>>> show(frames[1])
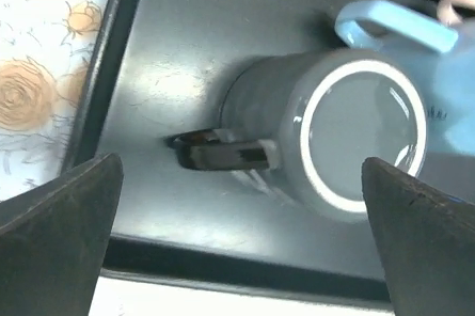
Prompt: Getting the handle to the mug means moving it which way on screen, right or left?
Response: Left

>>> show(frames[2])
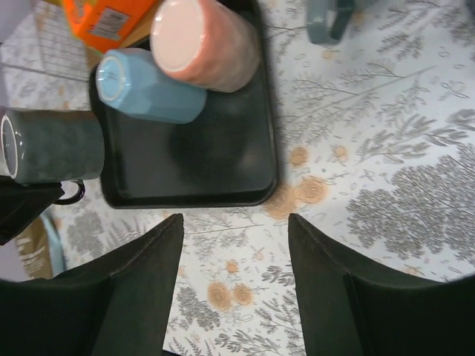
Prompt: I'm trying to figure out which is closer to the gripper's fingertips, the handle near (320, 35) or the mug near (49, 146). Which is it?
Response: The handle

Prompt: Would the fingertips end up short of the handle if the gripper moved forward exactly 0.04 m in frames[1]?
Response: Yes

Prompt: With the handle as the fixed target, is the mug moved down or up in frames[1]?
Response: Up

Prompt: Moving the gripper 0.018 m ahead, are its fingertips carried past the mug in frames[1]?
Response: No

